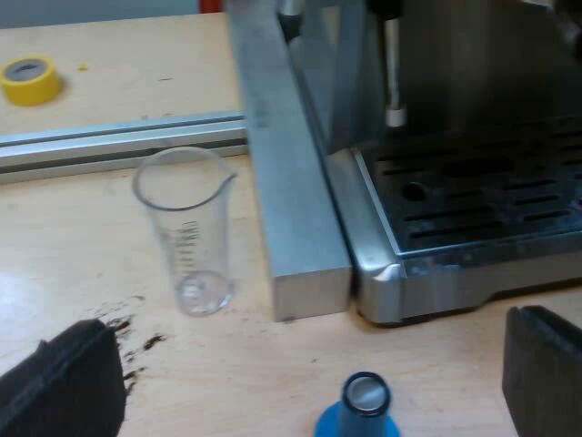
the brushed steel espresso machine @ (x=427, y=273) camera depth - 35.1 centimeters
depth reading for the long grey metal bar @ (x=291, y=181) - 41.4 centimeters
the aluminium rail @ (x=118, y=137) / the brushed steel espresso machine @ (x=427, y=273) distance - 29.4 centimeters
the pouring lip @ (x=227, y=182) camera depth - 31.2 centimeters
